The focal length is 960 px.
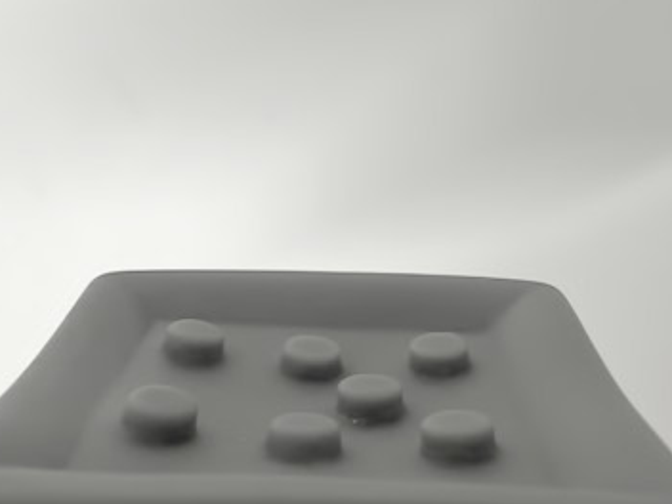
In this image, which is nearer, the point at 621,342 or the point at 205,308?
the point at 205,308

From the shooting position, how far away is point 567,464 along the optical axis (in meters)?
0.076

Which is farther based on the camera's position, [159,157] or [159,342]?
[159,157]

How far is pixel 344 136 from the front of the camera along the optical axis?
0.241 meters

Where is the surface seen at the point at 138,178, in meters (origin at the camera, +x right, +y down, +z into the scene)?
(-0.050, -0.018, 0.245)

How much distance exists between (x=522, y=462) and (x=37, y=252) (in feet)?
0.648

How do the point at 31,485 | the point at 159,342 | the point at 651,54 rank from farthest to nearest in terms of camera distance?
1. the point at 651,54
2. the point at 159,342
3. the point at 31,485

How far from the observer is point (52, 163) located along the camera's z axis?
244 mm

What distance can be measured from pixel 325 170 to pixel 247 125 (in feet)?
0.073

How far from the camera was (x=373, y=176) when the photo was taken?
0.243 metres

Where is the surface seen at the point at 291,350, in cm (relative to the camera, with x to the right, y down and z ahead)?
(-0.4, 0.9, 9.1)

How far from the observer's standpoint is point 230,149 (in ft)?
0.795

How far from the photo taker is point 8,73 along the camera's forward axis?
0.239 m

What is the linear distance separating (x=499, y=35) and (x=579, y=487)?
6.98 inches

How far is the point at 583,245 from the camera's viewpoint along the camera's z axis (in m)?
0.247

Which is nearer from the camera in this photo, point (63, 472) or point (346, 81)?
point (63, 472)

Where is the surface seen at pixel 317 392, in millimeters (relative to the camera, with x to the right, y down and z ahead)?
(-2, 13, 87)

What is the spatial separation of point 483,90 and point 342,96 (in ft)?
0.113

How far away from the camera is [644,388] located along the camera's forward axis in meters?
0.257

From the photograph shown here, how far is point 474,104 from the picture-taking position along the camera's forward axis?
0.238m

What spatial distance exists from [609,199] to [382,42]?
6.9 cm

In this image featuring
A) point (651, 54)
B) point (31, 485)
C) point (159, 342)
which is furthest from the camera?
point (651, 54)
